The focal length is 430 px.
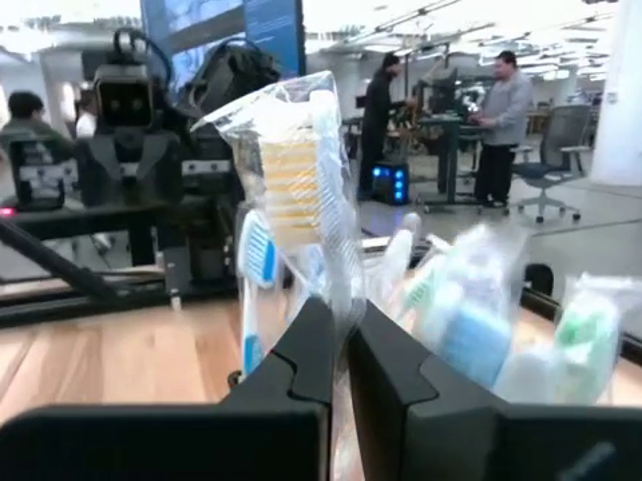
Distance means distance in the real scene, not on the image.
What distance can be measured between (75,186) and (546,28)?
6072 mm

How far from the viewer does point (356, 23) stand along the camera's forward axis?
17.194 feet

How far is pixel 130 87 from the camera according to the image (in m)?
0.362

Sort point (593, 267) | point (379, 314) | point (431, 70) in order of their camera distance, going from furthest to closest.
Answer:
point (431, 70), point (593, 267), point (379, 314)

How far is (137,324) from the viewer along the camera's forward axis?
520mm

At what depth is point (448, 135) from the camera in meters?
4.697

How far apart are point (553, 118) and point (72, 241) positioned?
4.907 metres

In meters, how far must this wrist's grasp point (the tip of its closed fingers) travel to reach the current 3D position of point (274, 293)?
0.076

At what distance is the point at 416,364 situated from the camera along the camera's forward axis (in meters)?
0.071

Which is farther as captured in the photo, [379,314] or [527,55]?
[527,55]

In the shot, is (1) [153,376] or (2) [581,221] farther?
(2) [581,221]

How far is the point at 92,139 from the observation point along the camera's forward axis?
33.9 centimetres

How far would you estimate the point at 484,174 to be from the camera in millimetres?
4739

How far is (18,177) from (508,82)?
486.2cm

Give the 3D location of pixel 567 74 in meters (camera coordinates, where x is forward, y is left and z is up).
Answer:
(5.317, -2.938, 1.989)

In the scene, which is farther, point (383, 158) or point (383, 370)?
point (383, 158)

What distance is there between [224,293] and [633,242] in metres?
4.169

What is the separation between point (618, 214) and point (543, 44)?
219.5 centimetres

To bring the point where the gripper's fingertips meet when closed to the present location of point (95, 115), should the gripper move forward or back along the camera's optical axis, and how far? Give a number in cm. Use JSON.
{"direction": "forward", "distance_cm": 25.3}

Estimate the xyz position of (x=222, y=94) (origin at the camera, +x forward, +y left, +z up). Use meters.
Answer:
(0.557, 0.128, 0.190)

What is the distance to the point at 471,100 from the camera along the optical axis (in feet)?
15.610

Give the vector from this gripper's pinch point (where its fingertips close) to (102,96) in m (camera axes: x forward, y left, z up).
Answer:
(0.246, 0.189, 0.140)

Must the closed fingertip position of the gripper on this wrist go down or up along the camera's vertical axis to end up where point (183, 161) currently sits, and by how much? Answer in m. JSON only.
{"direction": "up", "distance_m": 0.089}

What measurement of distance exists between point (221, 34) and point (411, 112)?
439.3 cm

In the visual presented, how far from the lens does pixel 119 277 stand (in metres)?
0.649

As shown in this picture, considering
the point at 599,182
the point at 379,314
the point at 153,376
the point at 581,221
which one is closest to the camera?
the point at 379,314

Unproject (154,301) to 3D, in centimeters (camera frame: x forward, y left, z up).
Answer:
(56.5, 22.2, -8.1)
